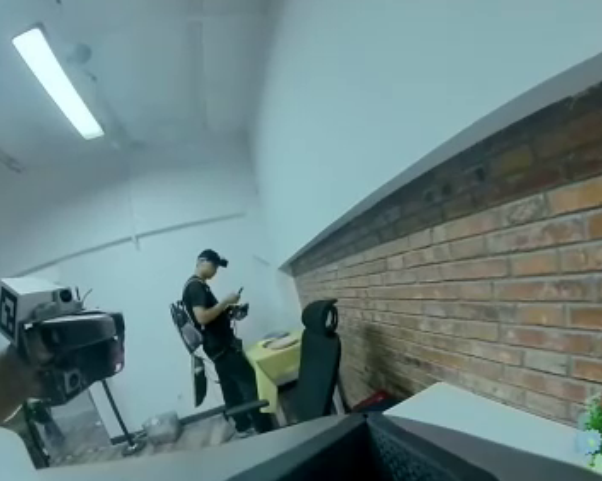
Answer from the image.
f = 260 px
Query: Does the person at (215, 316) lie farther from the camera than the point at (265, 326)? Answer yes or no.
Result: No.
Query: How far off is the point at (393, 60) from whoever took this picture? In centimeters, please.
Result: Roughly 56.6 cm.
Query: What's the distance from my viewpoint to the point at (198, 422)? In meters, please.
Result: Roughly 2.459 m.
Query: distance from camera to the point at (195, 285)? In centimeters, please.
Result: The camera is 199.7 cm from the point at (195, 285).
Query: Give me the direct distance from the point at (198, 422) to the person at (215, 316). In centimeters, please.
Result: The distance is about 156.2 cm.
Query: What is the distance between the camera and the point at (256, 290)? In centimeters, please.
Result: The camera is 291.0 cm from the point at (256, 290).
